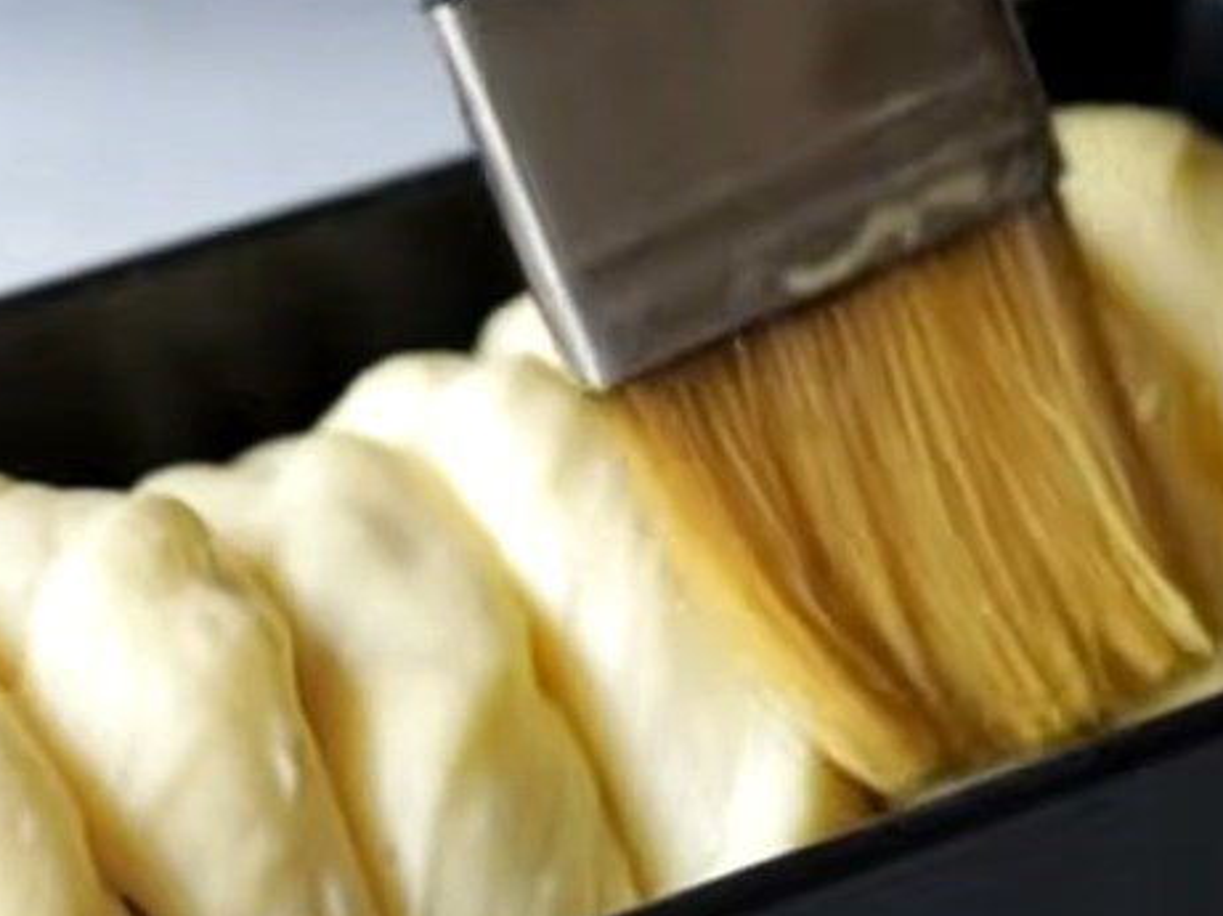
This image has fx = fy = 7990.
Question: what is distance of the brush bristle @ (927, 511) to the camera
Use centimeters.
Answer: 79.2 cm

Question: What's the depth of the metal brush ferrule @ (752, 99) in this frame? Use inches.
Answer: 30.7 in

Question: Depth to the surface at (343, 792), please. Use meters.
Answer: 0.770 m

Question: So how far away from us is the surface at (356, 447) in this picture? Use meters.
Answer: 0.810 m

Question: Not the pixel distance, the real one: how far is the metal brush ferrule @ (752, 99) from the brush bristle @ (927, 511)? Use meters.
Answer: 0.046 m

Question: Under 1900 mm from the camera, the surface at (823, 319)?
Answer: yes

